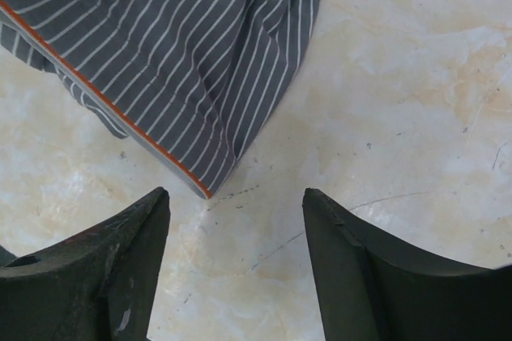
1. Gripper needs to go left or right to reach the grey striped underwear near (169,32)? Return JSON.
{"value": "left"}
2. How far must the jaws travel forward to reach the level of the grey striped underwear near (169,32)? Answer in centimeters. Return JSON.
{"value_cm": 6.3}
